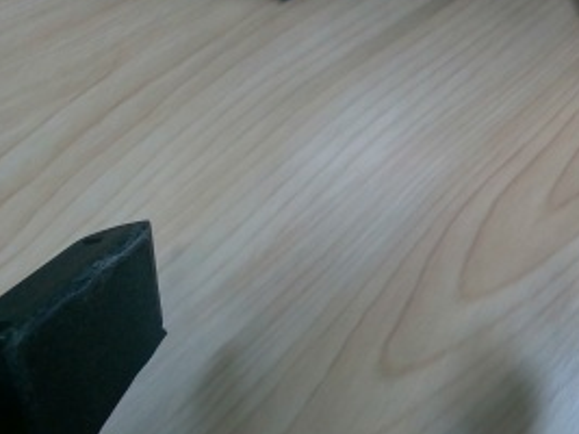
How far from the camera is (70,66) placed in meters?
0.174

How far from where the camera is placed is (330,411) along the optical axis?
108 mm

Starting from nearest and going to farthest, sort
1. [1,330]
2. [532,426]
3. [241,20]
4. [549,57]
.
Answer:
[1,330], [532,426], [549,57], [241,20]

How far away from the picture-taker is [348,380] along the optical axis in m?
0.111

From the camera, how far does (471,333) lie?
0.114 metres

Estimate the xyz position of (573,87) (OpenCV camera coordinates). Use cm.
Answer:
(9.7, -4.4, 15.2)

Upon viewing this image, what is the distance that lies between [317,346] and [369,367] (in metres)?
0.014

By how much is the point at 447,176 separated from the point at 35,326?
0.113 meters

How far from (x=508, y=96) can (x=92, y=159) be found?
136 mm

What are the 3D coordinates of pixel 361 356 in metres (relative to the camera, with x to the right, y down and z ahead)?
(0.018, 0.034, 0.113)

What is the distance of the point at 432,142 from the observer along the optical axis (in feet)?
0.476

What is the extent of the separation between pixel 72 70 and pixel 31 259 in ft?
0.240

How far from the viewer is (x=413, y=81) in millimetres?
159

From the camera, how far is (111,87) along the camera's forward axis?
0.167 meters

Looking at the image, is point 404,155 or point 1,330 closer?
point 1,330

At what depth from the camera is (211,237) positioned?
0.439 feet

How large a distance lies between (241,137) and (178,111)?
0.080 ft

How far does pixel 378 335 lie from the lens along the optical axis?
0.380 feet

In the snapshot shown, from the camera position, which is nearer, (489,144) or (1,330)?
(1,330)

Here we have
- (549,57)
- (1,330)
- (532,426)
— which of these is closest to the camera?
(1,330)

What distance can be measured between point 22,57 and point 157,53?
0.048m

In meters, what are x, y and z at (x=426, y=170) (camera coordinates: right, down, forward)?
(0.042, -0.014, 0.140)

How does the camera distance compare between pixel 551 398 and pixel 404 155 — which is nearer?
pixel 551 398
